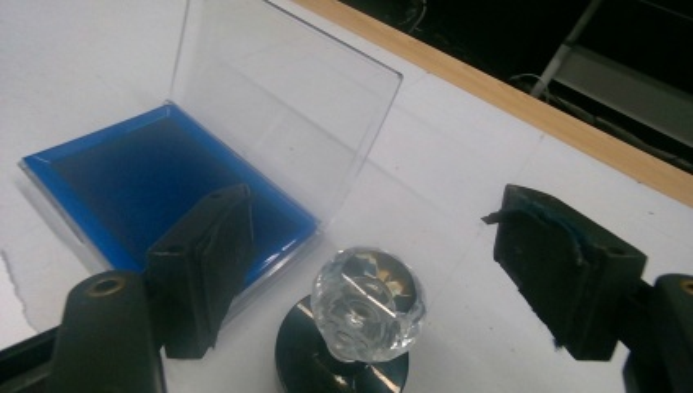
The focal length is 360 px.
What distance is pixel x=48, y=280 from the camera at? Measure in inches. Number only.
6.2
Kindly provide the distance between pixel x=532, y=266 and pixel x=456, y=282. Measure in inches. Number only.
4.3
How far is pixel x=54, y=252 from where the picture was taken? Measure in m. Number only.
0.165
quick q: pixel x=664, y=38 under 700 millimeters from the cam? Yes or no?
no
